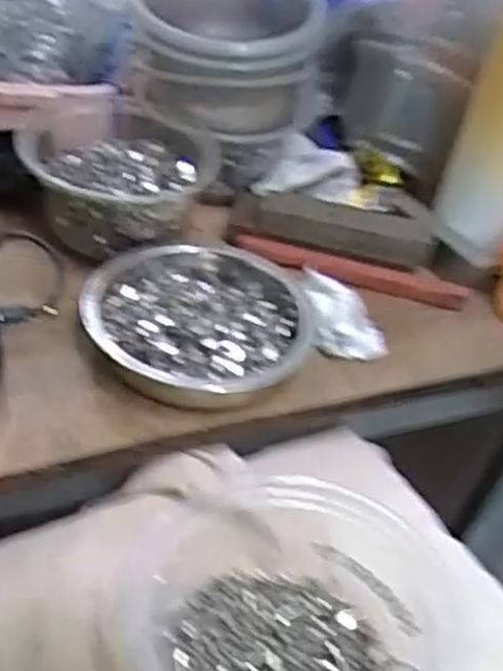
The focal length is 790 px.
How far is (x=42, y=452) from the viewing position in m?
0.37

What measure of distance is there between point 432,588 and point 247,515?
0.334 ft

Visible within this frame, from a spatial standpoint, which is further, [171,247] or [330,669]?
[171,247]

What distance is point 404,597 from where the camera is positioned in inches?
15.04

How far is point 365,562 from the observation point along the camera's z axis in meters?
0.39

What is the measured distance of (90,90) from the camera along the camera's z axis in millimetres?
554

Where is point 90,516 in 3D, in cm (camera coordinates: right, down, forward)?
(-8.3, 9.3, 39.2)

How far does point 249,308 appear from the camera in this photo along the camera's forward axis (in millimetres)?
448

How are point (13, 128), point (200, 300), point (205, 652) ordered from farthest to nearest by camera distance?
point (13, 128)
point (200, 300)
point (205, 652)

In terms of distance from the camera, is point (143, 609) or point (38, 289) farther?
point (38, 289)

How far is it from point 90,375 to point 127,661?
6.48 inches

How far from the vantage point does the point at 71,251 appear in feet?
1.63

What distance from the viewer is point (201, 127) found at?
53.2cm

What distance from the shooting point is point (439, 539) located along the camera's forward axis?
414 millimetres

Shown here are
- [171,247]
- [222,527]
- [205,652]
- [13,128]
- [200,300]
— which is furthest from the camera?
[13,128]

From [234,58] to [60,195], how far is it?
127 millimetres

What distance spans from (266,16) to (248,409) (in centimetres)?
32.8

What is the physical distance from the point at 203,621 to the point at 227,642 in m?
0.01

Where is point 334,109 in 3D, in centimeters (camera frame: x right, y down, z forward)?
(6.3, -16.7, 65.0)

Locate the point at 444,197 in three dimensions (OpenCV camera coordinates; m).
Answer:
(0.123, -0.085, 0.538)

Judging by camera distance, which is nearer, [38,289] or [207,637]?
[207,637]

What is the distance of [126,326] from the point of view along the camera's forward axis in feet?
1.38

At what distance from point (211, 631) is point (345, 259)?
0.27 m
